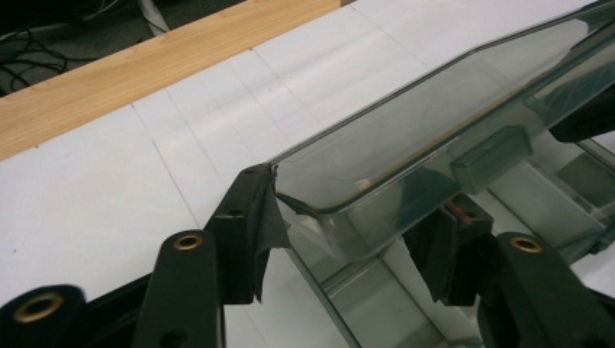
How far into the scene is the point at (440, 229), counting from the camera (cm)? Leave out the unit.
8.2

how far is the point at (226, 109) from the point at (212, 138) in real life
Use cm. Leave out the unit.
3.1

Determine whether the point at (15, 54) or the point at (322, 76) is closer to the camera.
point at (322, 76)

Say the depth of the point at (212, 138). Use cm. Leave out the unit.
25.7

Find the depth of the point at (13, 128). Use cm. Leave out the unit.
29.1

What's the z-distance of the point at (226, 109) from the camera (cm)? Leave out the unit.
27.1

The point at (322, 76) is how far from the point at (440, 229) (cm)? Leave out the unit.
23.3

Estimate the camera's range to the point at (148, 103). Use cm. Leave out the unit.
27.7

